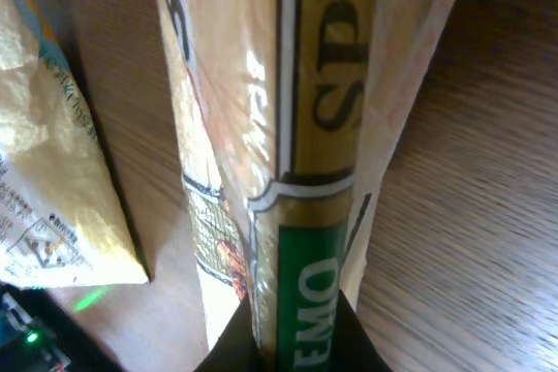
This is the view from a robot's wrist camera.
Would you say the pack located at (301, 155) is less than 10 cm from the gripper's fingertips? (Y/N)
Y
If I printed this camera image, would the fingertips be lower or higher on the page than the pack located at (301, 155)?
lower
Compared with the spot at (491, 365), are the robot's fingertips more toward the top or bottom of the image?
top
